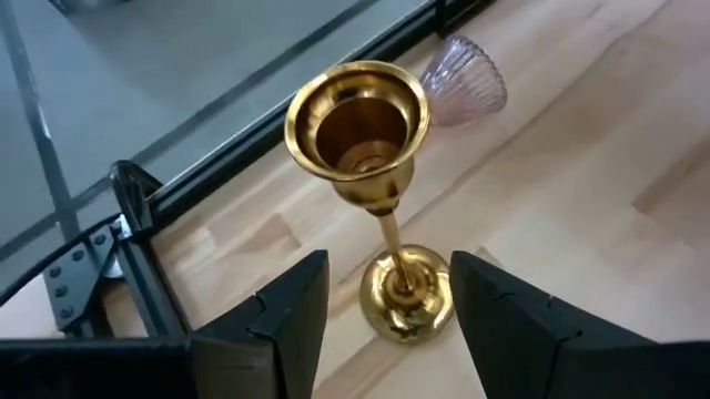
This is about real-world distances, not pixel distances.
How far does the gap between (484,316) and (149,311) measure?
256 mm

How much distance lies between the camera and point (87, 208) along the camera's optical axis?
1.47 meters

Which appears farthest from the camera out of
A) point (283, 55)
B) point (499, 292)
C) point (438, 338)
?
point (283, 55)

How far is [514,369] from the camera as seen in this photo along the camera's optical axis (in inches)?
2.83

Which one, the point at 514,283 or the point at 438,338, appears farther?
the point at 438,338

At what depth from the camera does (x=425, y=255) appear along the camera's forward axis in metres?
0.25

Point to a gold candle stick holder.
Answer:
[366,123]

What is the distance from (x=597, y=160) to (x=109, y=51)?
7.851ft

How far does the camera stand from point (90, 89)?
181.7 cm

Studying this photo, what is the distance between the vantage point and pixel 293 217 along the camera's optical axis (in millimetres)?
293

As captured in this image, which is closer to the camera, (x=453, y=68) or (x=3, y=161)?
(x=453, y=68)

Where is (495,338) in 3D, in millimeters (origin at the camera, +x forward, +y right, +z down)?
(79, 30, 30)

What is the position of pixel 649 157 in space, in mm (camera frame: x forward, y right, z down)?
(259, 213, -33)

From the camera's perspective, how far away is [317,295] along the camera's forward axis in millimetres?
88

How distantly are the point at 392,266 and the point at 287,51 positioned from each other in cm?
162.7

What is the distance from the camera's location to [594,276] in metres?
0.23

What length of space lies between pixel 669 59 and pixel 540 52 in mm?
97

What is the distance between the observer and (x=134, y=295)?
0.27m
